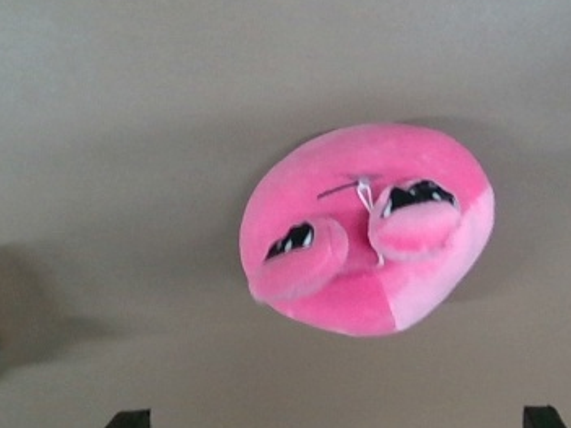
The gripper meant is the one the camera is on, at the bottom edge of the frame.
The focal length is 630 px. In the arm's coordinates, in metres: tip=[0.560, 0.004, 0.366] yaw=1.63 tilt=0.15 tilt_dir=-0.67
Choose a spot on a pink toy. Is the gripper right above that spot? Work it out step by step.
Pink toy: at (368, 223)
Where the gripper would land: (393, 218)
Offset right in the picture ≈ -0.016 m
Offset up in the picture ≈ -0.009 m
Picture right, in the arm's axes = (cos(yaw), sin(yaw)) = (cos(1.63), sin(1.63)) = (-0.059, 0.998)
Picture up, in the arm's axes = (-sin(yaw), cos(yaw)) = (-0.998, -0.059)
Move = offset right × picture right + offset up × picture up = -0.016 × (-0.059, 0.998) + (-0.009) × (-0.998, -0.059) = (0.010, -0.015) m
Target = tip + move = (0.560, 0.004) + (0.010, -0.015) = (0.570, -0.011) m
Distance to move = √(0.010² + (-0.015)²) = 0.018 m
Lined up (within 0.02 m)? 0.018 < 0.02, so yes
